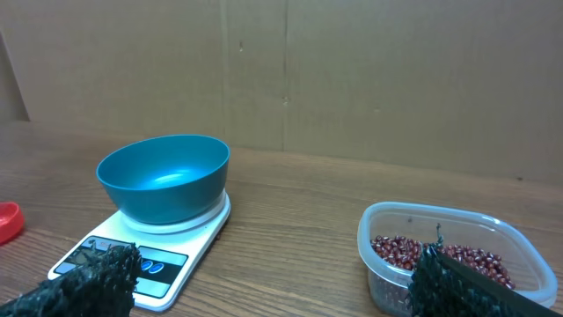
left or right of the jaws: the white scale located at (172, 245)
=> left
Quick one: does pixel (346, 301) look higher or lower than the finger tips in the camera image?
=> lower
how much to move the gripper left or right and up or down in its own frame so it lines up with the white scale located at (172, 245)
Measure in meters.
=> left: 0.129 m, down: 0.167 m
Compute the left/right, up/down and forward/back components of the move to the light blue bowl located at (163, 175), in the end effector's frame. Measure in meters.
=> left: 0.184 m, down: 0.141 m, forward: 0.322 m
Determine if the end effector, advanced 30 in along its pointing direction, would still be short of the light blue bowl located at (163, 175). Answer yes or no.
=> no
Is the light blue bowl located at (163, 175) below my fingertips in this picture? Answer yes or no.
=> no
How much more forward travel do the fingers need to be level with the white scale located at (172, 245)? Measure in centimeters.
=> 19.5 cm
